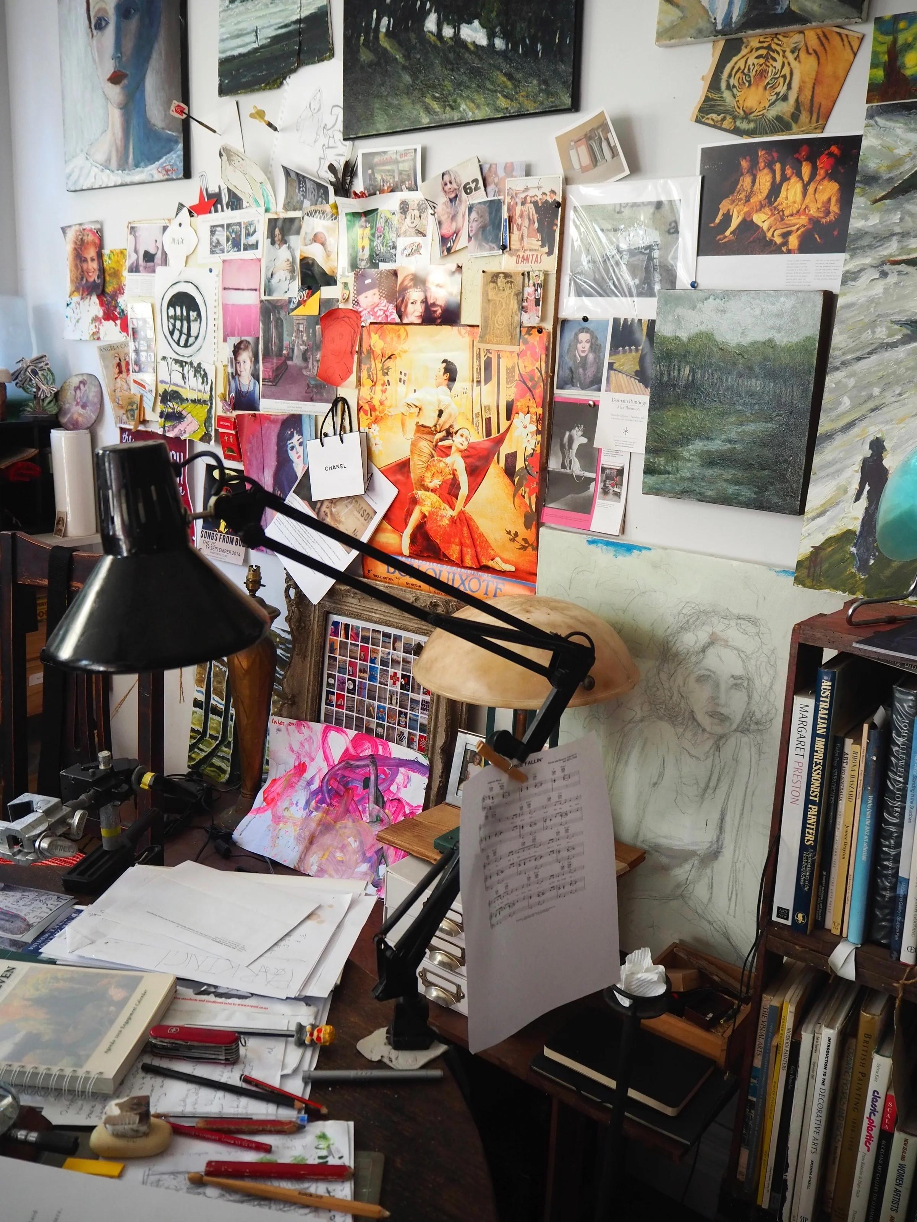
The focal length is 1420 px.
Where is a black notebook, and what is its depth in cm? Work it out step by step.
Location: (648, 1066)
Edge pixels: (553, 1035), (701, 1085)
Size in the image = sqrt((701 - 553)^2 + (1085 - 1035)^2) = 156 px
Physical size ≈ 17.3 cm
Depth = focal length * physical size / size in the image = 1420 * 17.3 / 156 = 157.5 cm
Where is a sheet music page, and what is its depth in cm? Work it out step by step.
Location: (538, 889)
Edge pixels: (516, 1030), (555, 747)
Size in the image = sqrt((555 - 516)^2 + (1030 - 747)^2) = 286 px
Physical size ≈ 25.1 cm
Depth = focal length * physical size / size in the image = 1420 * 25.1 / 286 = 124.6 cm
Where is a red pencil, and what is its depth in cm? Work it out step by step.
Location: (278, 1170)
Edge pixels: (204, 1168), (352, 1172)
Size in the image = sqrt((352 - 204)^2 + (1172 - 1168)^2) = 148 px
Physical size ≈ 12.6 cm
Depth = focal length * physical size / size in the image = 1420 * 12.6 / 148 = 120.9 cm
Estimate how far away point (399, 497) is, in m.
2.076
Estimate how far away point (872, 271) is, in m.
1.528
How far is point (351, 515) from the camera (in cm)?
214.8
